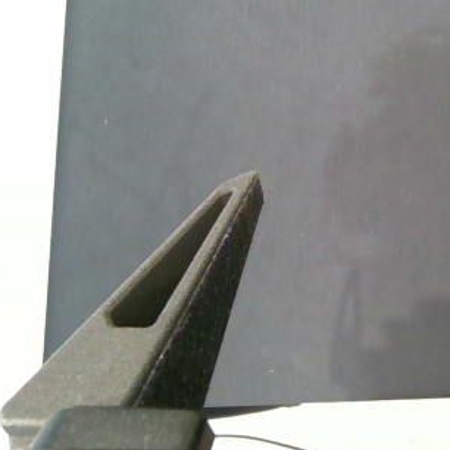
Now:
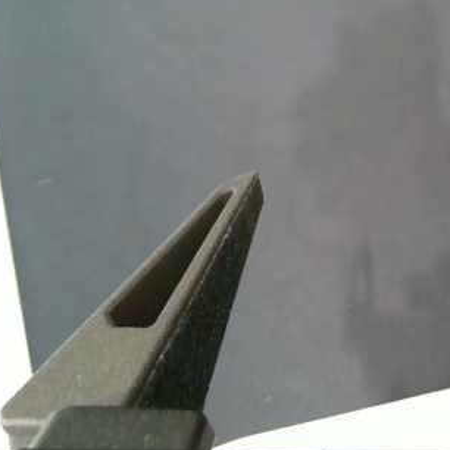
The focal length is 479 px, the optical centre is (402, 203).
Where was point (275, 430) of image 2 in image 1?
[276, 407]
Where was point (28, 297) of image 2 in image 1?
[64, 225]
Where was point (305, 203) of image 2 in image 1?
[347, 191]
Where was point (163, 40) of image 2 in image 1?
[249, 16]
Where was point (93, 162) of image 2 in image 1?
[156, 112]
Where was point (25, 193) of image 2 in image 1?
[86, 127]
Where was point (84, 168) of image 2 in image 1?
[147, 116]
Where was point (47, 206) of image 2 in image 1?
[103, 144]
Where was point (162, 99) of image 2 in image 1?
[235, 68]
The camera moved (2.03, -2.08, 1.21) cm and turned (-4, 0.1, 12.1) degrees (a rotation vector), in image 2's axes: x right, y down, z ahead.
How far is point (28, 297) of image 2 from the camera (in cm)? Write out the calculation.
Same point in image 1: (64, 225)
Lens distortion: too large to triangulate
Estimated depth ≈ 30.3 cm
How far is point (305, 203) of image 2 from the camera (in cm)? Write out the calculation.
Same point in image 1: (347, 191)
Lens distortion: small
Corrected for the turn = (347, 191) rotated by (4, -0.1, -12.1) degrees = (341, 170)
Shift in x = 341 − 305 = 36 px
Pixels from centre = 341 − 402 = -61 px
Depth = (focal length × move right − pixels from centre × move ahead) / shift = (479 × 2.03 − (-61) × 1.21) / 36 = (972.37 − (-73.81)) / 36 = 1046.18 / 36 = 29.1 cm
